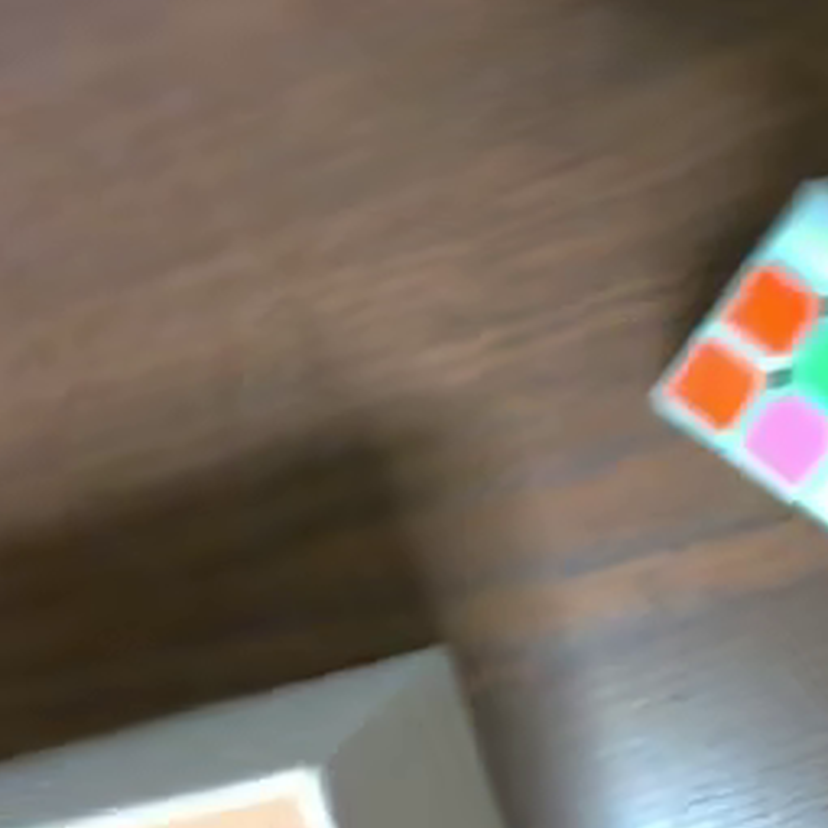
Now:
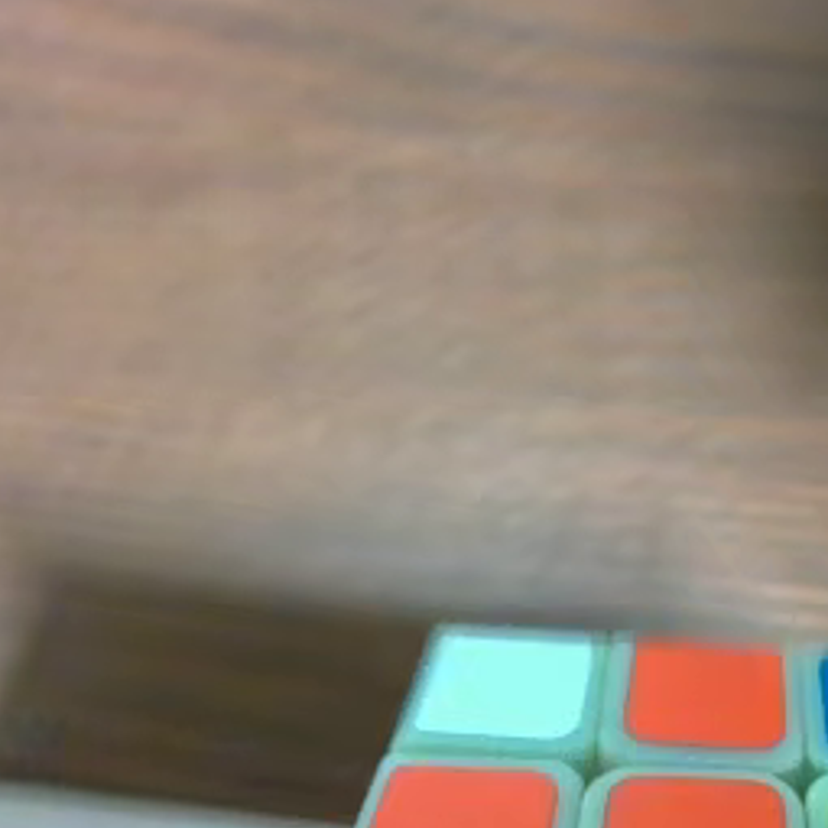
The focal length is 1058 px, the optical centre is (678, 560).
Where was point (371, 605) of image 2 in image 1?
[85, 511]
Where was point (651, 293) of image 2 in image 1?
[217, 139]
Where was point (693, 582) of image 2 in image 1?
[359, 379]
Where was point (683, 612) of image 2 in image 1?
[362, 408]
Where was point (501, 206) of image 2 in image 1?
[61, 117]
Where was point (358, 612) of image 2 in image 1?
[87, 524]
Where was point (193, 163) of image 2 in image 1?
out of view
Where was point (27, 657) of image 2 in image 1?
out of view
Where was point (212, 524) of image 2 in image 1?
out of view
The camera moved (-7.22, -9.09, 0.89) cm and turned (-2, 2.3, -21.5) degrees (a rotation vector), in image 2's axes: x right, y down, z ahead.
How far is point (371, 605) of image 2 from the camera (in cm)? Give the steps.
In image 1: (85, 511)
Lens distortion: small
Without the rotation = (85, 511) rotated by (2, -2.3, 21.5) degrees = (94, 245)
Disparity in y = 245 - 605 = -360 px
Pixels from centre = 245 - 560 = -315 px
Depth = (focal length × move down - pixels from centre × move ahead) / disparity = (1058 × (-9.09) - (-315) × 0.89) / (-360) = (-9617.22 - (-280.35)) / (-360) = -9336.87 / (-360) = 25.9 cm
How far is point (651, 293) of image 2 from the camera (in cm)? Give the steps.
In image 1: (217, 139)
Lens distortion: small
Without the rotation = (217, 139) rotated by (2, -2.3, 21.5) degrees = (359, -64)
Disparity in y = -64 - 293 = -357 px
Pixels from centre = -64 - 560 = -624 px
Depth = (focal length × move down - pixels from centre × move ahead) / disparity = (1058 × (-9.09) - (-624) × 0.89) / (-357) = (-9617.22 - (-555.36)) / (-357) = -9061.86 / (-357) = 25.4 cm
